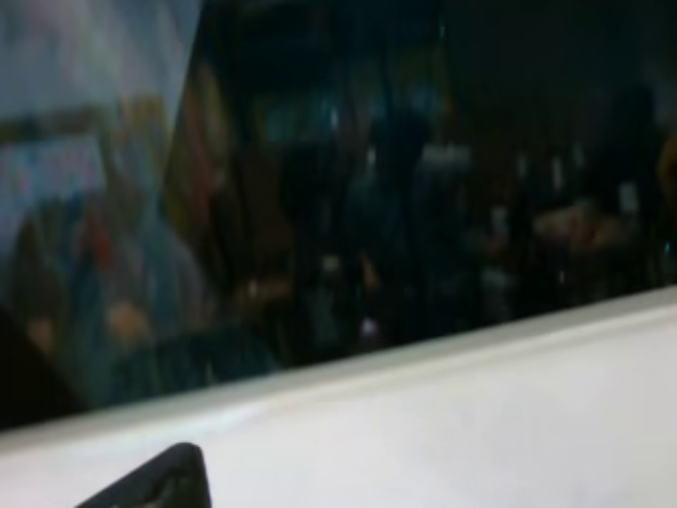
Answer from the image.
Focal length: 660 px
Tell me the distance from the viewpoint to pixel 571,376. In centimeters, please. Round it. 76 centimeters.
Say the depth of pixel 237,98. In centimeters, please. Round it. 72 centimeters.
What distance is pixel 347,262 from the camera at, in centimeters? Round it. 75 centimeters.
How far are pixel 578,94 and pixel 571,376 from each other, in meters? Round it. 0.33 meters.
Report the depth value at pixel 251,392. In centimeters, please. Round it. 76 centimeters.
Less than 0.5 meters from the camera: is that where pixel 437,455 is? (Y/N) N.
